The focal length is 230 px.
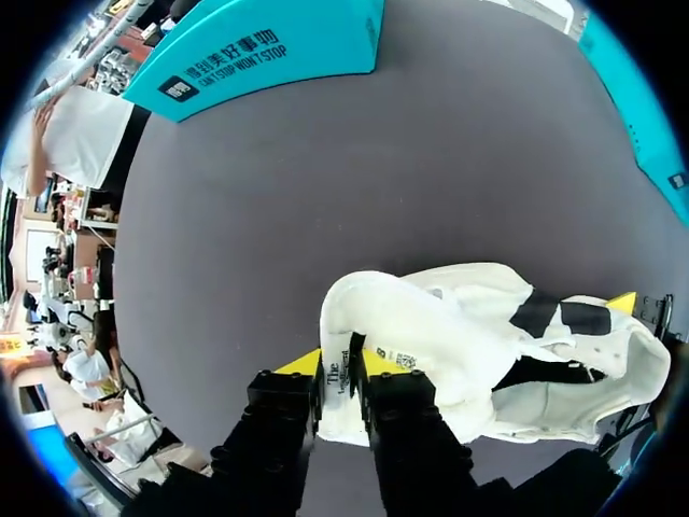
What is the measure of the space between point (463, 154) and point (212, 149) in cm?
29.1

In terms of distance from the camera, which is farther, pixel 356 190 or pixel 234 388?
pixel 234 388

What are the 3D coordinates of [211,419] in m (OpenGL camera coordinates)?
(-0.198, -0.235, -0.241)

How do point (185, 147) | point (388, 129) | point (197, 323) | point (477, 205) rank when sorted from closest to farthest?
1. point (477, 205)
2. point (388, 129)
3. point (197, 323)
4. point (185, 147)

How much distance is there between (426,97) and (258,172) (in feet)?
0.610

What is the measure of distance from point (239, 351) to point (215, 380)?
7.5cm

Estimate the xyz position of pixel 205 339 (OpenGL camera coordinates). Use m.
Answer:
(-0.170, -0.094, -0.234)

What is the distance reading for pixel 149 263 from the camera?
0.921 ft

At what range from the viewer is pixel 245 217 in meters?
0.215

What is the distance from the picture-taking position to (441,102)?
16.0 centimetres

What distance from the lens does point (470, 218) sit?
0.515 feet

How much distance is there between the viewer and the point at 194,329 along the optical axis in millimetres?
241

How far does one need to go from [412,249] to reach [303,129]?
0.519 feet

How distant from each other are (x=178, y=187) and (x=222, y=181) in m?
0.106

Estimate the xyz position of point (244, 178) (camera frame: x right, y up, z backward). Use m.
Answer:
(-0.105, 0.092, -0.217)

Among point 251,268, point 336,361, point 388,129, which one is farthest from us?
point 251,268

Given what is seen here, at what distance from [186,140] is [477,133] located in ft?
1.287

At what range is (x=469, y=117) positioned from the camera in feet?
0.503

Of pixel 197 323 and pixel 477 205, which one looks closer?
pixel 477 205

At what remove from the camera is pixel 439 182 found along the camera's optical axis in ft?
0.538

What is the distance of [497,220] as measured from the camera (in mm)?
150

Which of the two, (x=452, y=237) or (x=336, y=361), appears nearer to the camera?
(x=336, y=361)

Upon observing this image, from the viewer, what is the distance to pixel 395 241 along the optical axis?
0.571 feet
